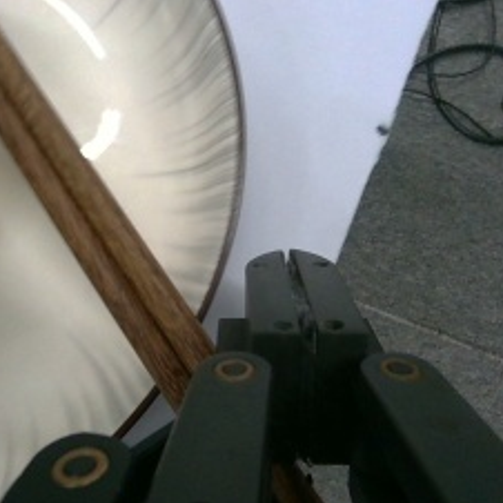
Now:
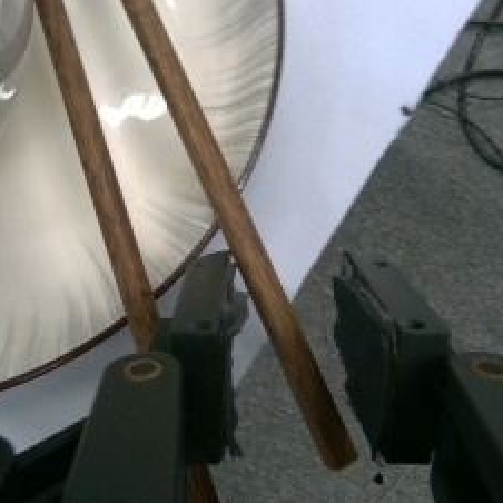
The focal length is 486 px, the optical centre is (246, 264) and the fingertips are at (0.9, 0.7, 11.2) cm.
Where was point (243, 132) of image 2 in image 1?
[217, 195]
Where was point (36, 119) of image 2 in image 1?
[3, 196]
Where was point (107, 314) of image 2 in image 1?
[108, 417]
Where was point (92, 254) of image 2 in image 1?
[83, 349]
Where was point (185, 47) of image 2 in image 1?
[140, 112]
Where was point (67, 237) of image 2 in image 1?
[56, 332]
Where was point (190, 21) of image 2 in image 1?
[138, 82]
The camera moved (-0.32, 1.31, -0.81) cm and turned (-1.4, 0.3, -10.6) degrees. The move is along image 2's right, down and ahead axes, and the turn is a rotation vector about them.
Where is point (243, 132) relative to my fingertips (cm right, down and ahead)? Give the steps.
Same point in image 1: (217, 195)
Lens distortion: small
Without the rotation = (217, 195) rotated by (1.4, -0.3, 10.6) degrees = (229, 178)
Parallax in y = 178 − 132 = 46 px
Pixels from centre = 178 − 264 = -86 px
Depth = (focal length × move down − pixels from centre × move ahead) / parallax = (486 × 1.31 − (-86) × (-0.81)) / 46 = (636.66 − 69.66) / 46 = 567 / 46 = 12.3 cm
Right of the camera = (x − centre x) × depth / focal length = (243 − 246) × 12.3 / 486 = -0.1 cm
Down from the camera = (y − centre y) × depth / focal length = (132 − 264) × 12.3 / 486 = -3.3 cm
From the fingertips = (right, down, depth) − fingertips = (-0.1, -3.3, 12.3) − (0.9, 0.7, 11.2) = (-1.0, -4.0, 1.1) cm
Between the fingers? no
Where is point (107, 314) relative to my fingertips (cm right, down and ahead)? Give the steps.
Same point in image 1: (108, 417)
Lens distortion: small
Without the rotation = (108, 417) rotated by (1.4, -0.3, 10.6) degrees = (82, 376)
Parallax in y = 376 − 314 = 62 px
Pixels from centre = 376 − 264 = 112 px
Depth = (focal length × move down − pixels from centre × move ahead) / parallax = (486 × 1.31 − 112 × (-0.81)) / 62 = (636.66 − (-90.72)) / 62 = 727.38 / 62 = 11.7 cm
Right of the camera = (x − centre x) × depth / focal length = (107 − 246) × 11.7 / 486 = -3.3 cm
Down from the camera = (y − centre y) × depth / focal length = (314 − 264) × 11.7 / 486 = 1.2 cm
From the fingertips = (right, down, depth) − fingertips = (-3.3, 1.2, 11.7) − (0.9, 0.7, 11.2) = (-4.2, 0.5, 0.5) cm
Between the fingers? maybe
